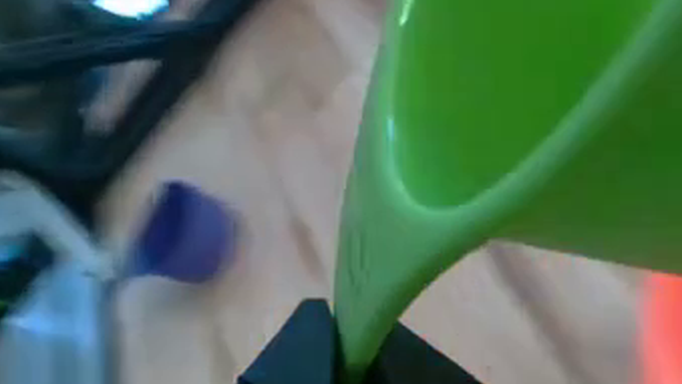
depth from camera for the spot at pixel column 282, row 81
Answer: Around 53.0 centimetres
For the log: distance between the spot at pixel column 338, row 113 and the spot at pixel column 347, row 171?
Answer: Around 5.1 centimetres
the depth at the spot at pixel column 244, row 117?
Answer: Around 55.1 centimetres
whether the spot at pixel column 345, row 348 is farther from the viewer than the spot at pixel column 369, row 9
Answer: No
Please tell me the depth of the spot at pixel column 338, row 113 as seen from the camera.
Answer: Around 46.4 centimetres
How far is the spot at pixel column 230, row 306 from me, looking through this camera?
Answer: Around 46.8 centimetres
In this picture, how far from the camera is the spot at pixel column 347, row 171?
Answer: Around 43.5 centimetres
